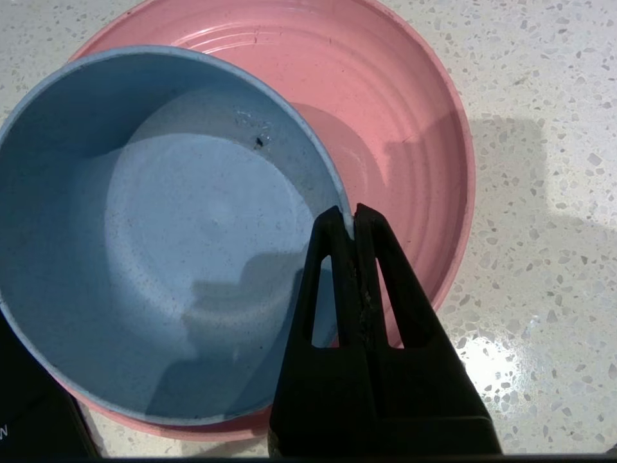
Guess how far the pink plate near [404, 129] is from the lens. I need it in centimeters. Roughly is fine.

18

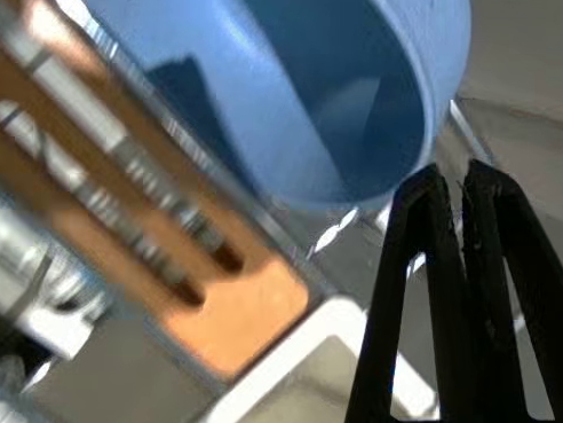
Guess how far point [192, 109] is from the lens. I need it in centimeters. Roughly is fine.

25

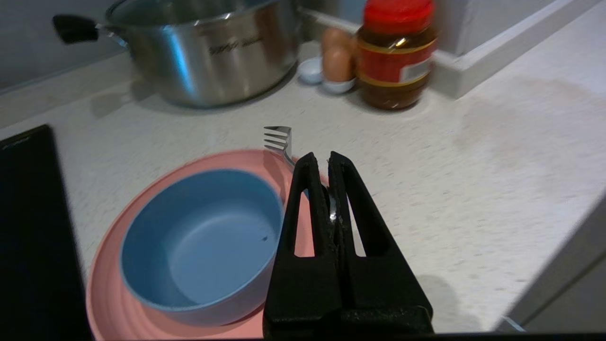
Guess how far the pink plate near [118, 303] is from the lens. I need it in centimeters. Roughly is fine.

22

